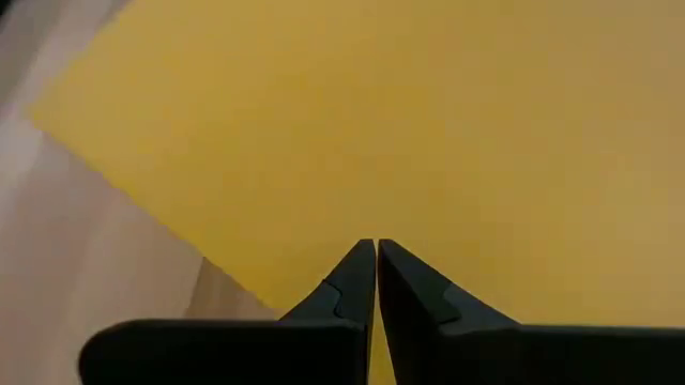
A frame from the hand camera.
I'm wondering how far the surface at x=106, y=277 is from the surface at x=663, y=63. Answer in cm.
21.3 cm

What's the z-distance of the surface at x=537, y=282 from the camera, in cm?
11.0 cm

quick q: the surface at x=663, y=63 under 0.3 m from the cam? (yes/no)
yes

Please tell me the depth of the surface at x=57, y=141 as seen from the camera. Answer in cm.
14.0 cm

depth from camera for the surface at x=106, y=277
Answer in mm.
119 mm

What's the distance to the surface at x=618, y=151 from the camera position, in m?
0.119 m

